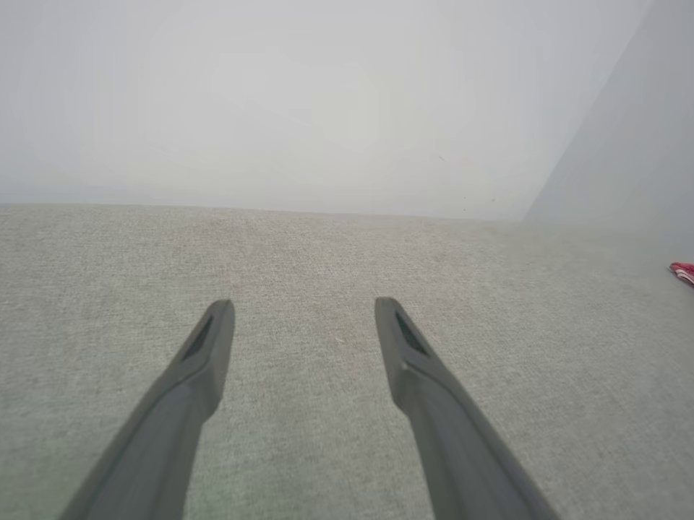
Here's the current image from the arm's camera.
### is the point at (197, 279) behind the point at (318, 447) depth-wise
Yes.

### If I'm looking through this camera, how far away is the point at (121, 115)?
14.5 inches.

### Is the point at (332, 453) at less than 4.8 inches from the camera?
No.

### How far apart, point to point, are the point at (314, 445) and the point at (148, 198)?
15.7 inches.

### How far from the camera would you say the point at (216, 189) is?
18.3 inches.

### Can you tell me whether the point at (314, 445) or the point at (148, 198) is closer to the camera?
The point at (314, 445).

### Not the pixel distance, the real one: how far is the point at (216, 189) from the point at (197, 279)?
10.4 inches.

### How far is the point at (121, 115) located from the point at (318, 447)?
15.8 inches.

